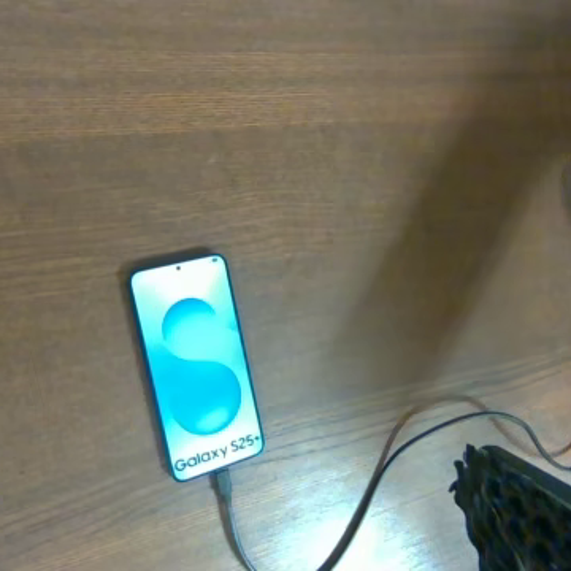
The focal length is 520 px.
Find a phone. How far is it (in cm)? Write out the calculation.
Position in the image: (184, 298)
Opposite edges: (175, 263), (218, 466)
Span in the image = √((218 − 175)² + (466 − 263)²) = 208 px
Real span ≈ 15.4 cm
Distance from the camera = focal length × real span ÷ span in the image = 520 × 15.4 ÷ 208 = 38.5 cm
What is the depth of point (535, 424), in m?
0.522
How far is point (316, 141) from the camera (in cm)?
43.6
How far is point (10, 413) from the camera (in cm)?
34.1
